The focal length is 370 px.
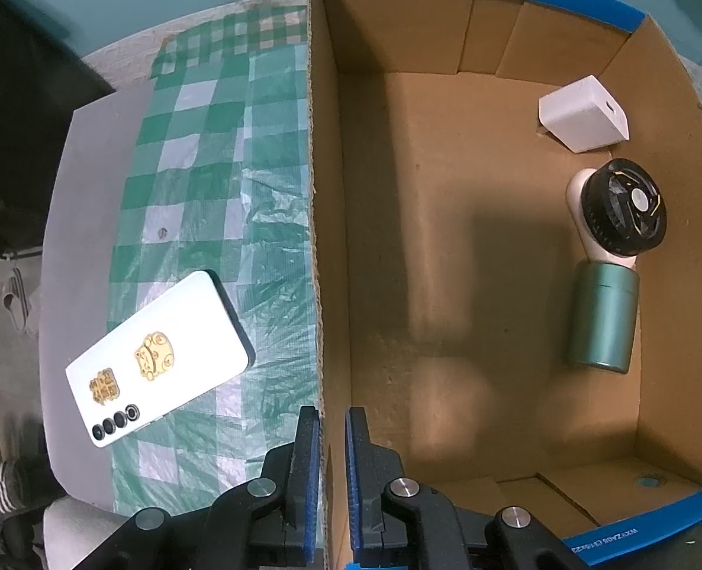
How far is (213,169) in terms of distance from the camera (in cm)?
24.3

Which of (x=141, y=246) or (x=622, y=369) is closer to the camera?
(x=622, y=369)

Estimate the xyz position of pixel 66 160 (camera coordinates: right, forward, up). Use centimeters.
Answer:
(-27.1, 25.9, 13.1)

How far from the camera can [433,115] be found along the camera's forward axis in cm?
23.6

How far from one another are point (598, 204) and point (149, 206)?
0.31 metres

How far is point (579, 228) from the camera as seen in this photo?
209 millimetres

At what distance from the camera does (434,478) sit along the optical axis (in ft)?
0.65

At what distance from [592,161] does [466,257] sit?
5.52 inches

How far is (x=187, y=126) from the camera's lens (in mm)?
251

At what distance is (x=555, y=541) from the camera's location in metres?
0.05

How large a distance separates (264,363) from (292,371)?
1.9cm

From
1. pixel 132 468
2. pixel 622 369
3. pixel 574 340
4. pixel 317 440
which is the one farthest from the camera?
pixel 132 468

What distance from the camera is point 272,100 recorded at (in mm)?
249

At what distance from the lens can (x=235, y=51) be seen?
657 millimetres

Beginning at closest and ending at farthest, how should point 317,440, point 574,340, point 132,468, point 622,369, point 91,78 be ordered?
point 317,440, point 622,369, point 574,340, point 132,468, point 91,78

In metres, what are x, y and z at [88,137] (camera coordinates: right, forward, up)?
(-0.245, 0.260, 0.150)

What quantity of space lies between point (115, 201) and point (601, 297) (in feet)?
1.16

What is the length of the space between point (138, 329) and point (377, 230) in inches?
6.97

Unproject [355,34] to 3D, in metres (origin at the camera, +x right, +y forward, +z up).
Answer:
(0.006, 0.202, 0.169)

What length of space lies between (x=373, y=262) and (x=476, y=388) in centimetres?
10.0

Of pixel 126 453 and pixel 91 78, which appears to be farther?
pixel 91 78

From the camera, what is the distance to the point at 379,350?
0.21 meters

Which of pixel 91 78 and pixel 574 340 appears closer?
pixel 574 340
